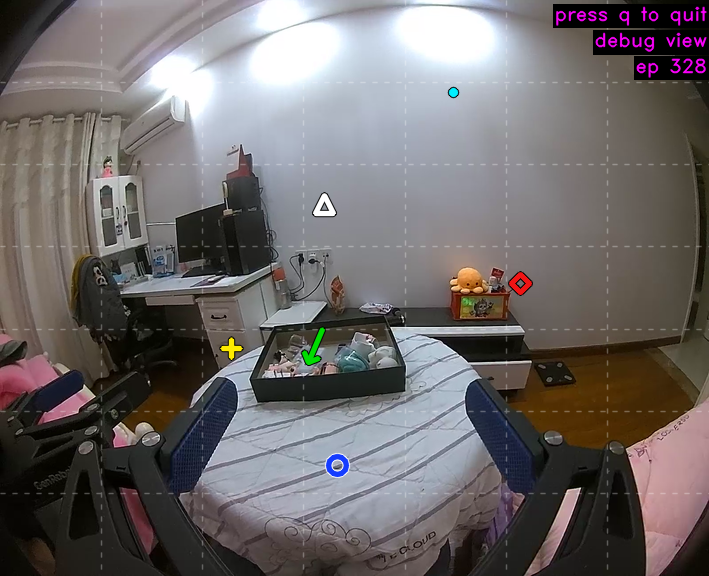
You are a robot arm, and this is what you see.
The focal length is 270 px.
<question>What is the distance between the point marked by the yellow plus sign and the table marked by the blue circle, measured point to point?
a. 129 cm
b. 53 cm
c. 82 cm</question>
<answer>a</answer>
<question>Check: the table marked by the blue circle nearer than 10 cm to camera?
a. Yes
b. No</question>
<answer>b</answer>
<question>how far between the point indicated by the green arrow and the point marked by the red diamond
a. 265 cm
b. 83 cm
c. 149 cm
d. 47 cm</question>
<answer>c</answer>
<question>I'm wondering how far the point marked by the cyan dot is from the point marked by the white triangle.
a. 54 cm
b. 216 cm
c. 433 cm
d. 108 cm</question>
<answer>d</answer>
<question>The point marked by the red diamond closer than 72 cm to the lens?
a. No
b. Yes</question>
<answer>a</answer>
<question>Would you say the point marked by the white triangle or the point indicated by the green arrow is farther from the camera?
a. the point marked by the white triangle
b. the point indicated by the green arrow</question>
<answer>a</answer>
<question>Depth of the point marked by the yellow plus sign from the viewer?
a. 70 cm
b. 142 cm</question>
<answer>b</answer>
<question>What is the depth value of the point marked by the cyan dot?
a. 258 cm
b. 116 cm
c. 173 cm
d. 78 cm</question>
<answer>b</answer>
